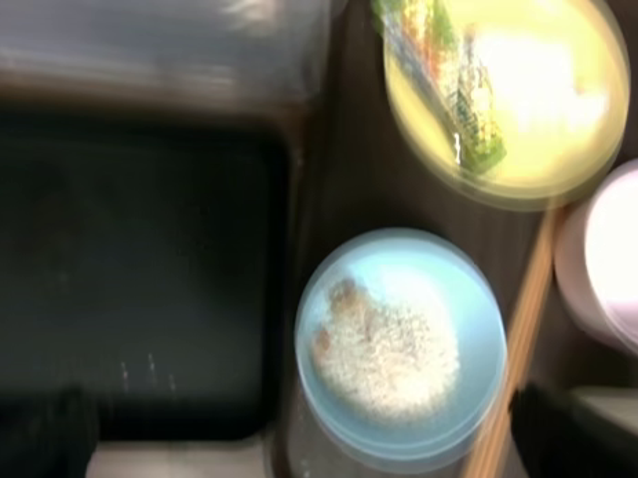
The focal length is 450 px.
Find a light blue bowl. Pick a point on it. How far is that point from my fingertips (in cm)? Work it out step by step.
Where the fingertips would meet: at (297, 407), depth ≈ 9.5 cm
Light blue bowl: at (397, 261), depth ≈ 28.7 cm
Ahead = object depth - fingertip depth = 28.7 - 9.5 = 19.2 cm
Right of the fingertips ≈ 6.2 cm
Down from the fingertips ≈ -2.6 cm
Straight-line distance = √(ahead² + right² + down²) = √(19.2² + 6.2² + (-2.6)²) = 20.3 cm
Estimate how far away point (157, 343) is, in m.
0.273
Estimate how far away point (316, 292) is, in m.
0.287
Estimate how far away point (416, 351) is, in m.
0.292
